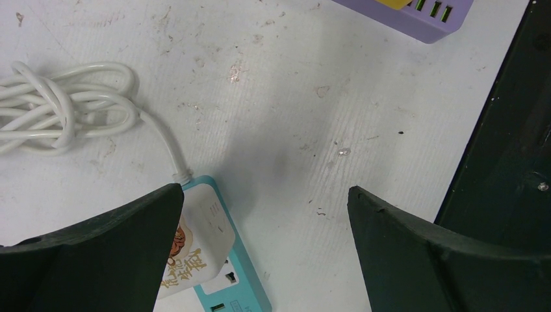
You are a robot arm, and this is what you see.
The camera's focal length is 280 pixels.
Would rotating the camera to the left push the purple power strip further from the centre of view?
yes
If a detector's box slid from the white charger block at x=205, y=234 onto the purple power strip by mistake, did it slide right or left?
right
